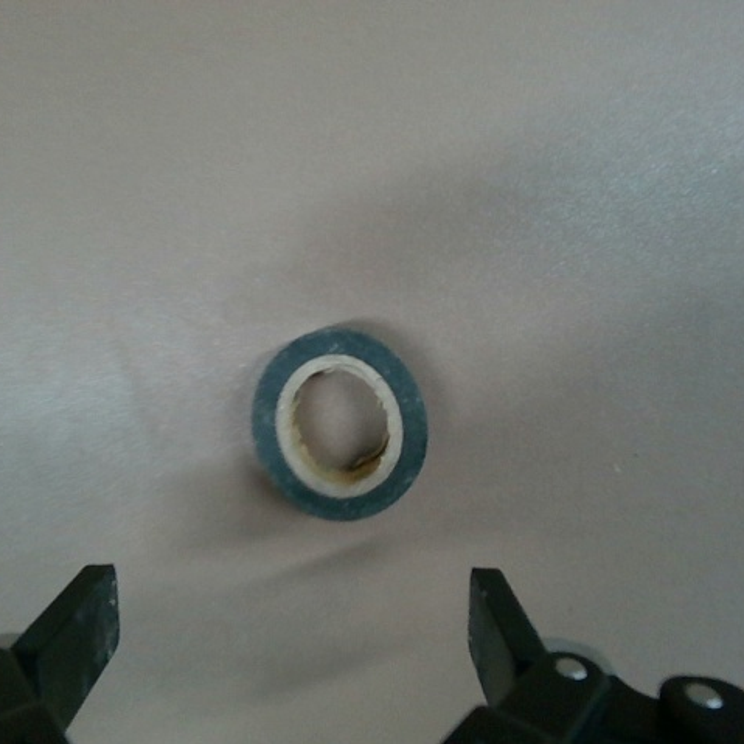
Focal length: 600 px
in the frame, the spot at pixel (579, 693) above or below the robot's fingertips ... below
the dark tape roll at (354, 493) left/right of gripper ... right
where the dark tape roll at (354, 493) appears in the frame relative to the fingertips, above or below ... above
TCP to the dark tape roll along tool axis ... 1.3 cm
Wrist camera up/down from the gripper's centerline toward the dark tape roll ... up
